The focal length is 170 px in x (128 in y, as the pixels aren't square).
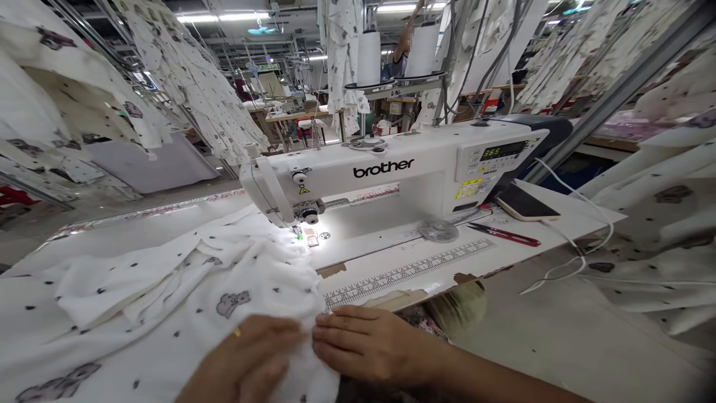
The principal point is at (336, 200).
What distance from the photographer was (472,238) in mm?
326

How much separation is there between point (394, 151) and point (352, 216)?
0.746 ft

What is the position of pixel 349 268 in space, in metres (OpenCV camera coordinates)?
(0.022, 0.154, 0.298)

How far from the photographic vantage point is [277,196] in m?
0.18

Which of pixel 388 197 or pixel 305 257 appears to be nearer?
pixel 305 257

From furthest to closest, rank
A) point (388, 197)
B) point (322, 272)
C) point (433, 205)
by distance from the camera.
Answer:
1. point (388, 197)
2. point (433, 205)
3. point (322, 272)

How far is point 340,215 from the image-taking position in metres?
0.42

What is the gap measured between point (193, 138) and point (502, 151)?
3023mm

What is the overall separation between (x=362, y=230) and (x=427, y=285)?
160 millimetres

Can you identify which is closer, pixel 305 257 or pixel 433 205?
pixel 305 257

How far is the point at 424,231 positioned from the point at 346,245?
15.9 centimetres

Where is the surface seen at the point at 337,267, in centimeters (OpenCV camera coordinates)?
(0.2, 15.3, 30.3)

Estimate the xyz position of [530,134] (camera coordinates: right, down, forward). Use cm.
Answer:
(29.6, -13.3, 26.5)

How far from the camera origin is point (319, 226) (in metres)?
0.39

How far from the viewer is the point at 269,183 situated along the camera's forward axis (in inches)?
6.86

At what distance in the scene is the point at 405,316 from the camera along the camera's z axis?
36.3cm

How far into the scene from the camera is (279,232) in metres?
0.36

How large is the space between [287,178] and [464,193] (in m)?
0.34

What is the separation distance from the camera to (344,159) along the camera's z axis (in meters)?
0.22

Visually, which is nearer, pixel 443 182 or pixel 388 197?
pixel 443 182

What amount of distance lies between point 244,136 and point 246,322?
1.89 meters

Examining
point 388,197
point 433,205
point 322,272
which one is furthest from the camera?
point 388,197

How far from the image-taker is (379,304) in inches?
9.69
